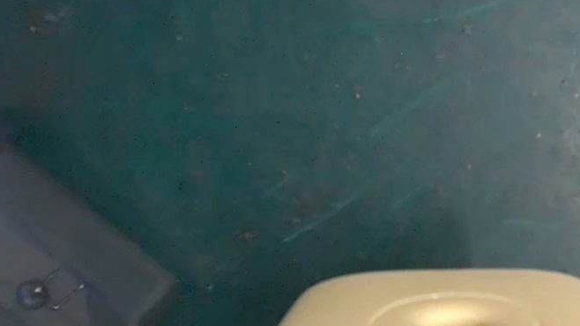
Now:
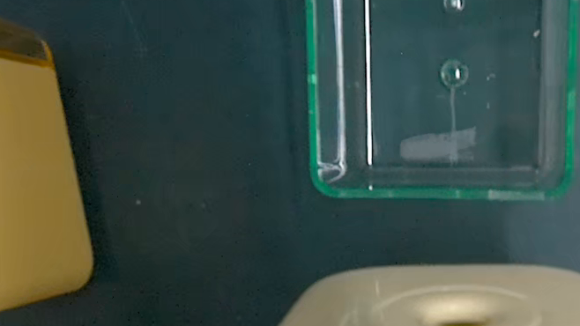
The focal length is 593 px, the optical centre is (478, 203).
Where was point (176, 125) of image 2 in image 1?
out of view
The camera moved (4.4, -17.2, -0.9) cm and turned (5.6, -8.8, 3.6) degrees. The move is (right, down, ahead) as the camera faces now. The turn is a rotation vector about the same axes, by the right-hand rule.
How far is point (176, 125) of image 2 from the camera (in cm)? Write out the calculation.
Match in image 1: out of view, so can't triangulate
Estimated depth ≈ 14.2 cm
